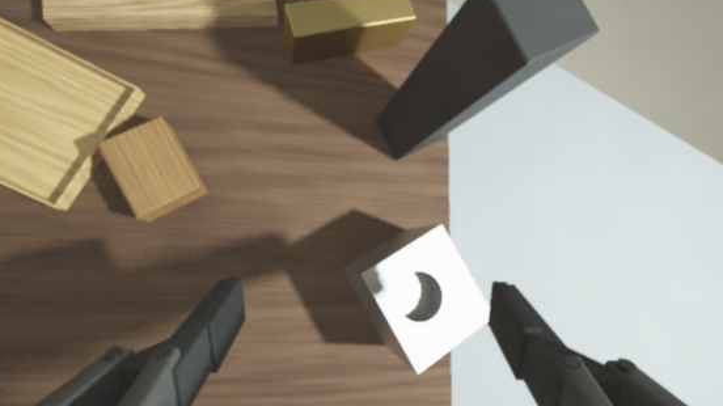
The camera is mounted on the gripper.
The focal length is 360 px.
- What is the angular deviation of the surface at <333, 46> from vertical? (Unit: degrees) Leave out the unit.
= 0
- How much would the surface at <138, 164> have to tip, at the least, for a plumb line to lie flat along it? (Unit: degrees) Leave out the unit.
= 90
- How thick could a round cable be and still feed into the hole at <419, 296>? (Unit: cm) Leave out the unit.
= 3
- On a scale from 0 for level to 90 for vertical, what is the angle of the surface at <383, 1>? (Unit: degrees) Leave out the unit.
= 0
